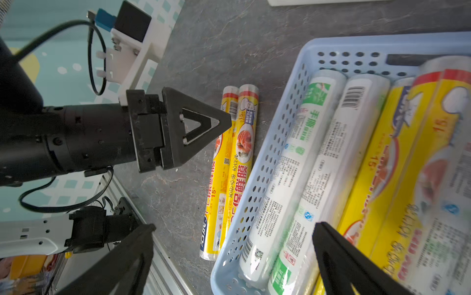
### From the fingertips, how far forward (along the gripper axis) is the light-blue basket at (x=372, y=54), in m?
0.161 m

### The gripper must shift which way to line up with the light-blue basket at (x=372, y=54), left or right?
right

